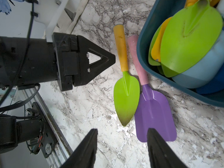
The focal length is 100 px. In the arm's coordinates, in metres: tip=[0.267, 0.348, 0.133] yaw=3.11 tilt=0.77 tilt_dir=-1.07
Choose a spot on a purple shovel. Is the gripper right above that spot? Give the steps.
Purple shovel: at (153, 112)
Going straight down, the gripper lands at: (146, 116)
Error right in the image ≈ 0.015 m
Error up in the image ≈ 0.007 m
Image right, in the arm's axes = (cos(yaw), sin(yaw)) = (cos(3.11), sin(3.11)) = (-1.000, 0.032)
Image up, in the arm's axes = (-sin(yaw), cos(yaw)) = (-0.032, -1.000)
Move = error right · image right + error up · image up = 0.015 · (-1.000, 0.032) + 0.007 · (-0.032, -1.000) = (-0.015, -0.007) m
Goal = tip + move = (0.267, 0.348) + (-0.015, -0.007) = (0.252, 0.341) m
Distance to move = √((-0.015)² + (-0.007)²) = 0.017 m
Lined up (within 0.02 m)? 0.017 < 0.02, so yes
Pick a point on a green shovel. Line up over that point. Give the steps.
Green shovel: at (126, 96)
Going straight down, the gripper lands at: (146, 116)
Error right in the image ≈ -0.045 m
Error up in the image ≈ 0.037 m
Image right, in the arm's axes = (cos(yaw), sin(yaw)) = (cos(3.11), sin(3.11)) = (-1.000, 0.032)
Image up, in the arm's axes = (-sin(yaw), cos(yaw)) = (-0.032, -1.000)
Move = error right · image right + error up · image up = -0.045 · (-1.000, 0.032) + 0.037 · (-0.032, -1.000) = (0.044, -0.038) m
Goal = tip + move = (0.267, 0.348) + (0.044, -0.038) = (0.311, 0.310) m
Distance to move = √(0.044² + (-0.038)²) = 0.058 m
Lined up to begin with (within 0.02 m)? 0.058 ≥ 0.02, so no
